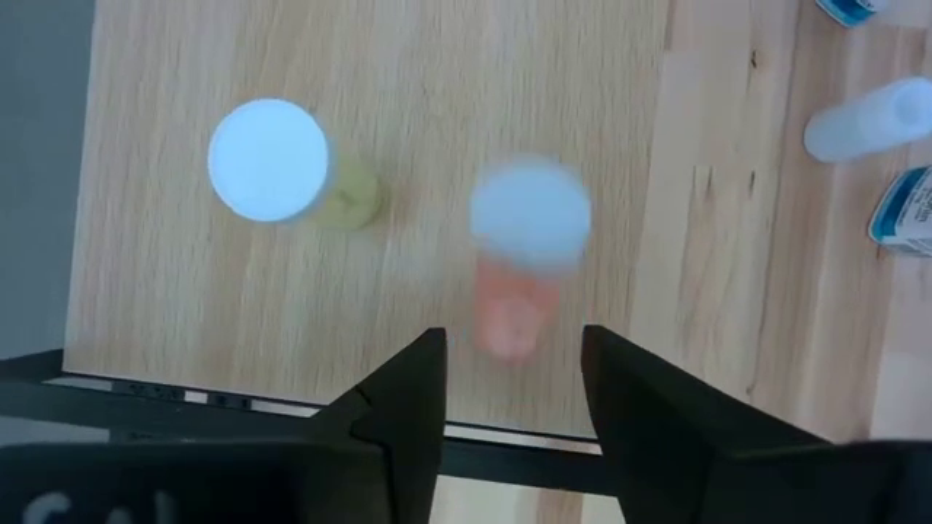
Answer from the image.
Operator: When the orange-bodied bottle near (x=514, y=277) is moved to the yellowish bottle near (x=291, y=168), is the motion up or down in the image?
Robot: Up
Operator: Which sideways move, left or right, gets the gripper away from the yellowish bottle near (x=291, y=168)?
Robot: Right
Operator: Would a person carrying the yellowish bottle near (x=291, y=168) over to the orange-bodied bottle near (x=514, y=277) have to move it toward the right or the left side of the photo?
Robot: Right
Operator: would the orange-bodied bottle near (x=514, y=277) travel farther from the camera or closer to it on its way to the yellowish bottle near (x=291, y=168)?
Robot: Closer
